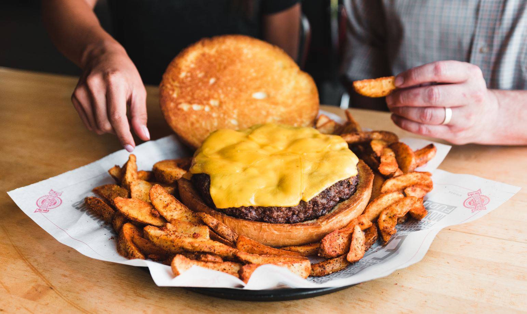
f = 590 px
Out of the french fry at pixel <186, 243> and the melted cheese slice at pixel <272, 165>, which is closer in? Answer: the french fry
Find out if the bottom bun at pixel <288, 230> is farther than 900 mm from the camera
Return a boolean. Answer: false
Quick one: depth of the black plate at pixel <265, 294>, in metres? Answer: 0.541 m
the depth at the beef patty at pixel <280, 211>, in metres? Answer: 0.606 m
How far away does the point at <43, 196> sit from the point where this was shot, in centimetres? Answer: 67.6 cm
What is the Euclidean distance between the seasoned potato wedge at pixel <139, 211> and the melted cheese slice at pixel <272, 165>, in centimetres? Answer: 14.9 cm
